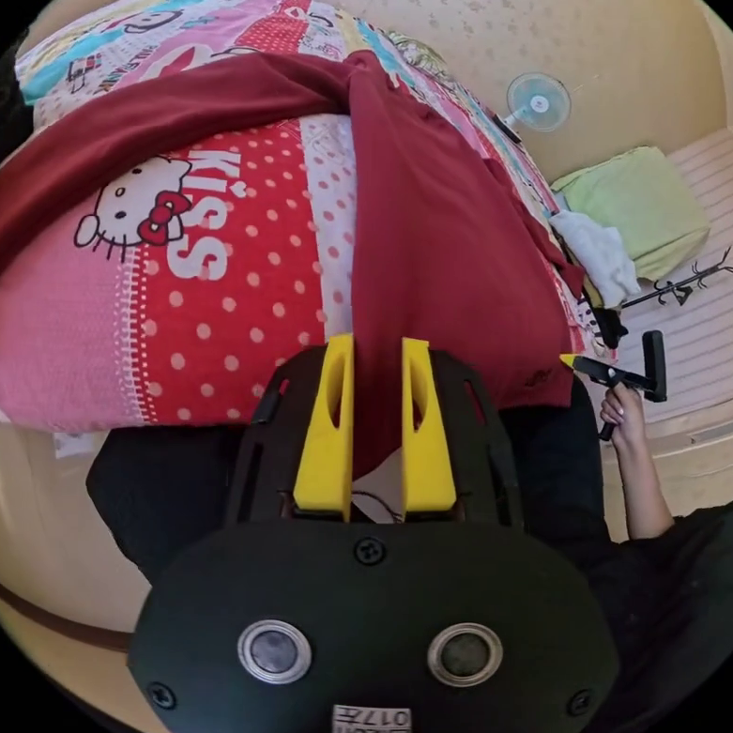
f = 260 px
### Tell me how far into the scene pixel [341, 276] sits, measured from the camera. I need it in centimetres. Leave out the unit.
17.1

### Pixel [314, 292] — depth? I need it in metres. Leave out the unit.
0.158

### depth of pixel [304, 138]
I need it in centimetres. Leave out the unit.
17.9

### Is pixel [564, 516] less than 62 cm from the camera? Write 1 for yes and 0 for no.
1

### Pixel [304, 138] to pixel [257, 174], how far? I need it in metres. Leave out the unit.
0.081

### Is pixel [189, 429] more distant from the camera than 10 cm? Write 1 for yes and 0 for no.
1

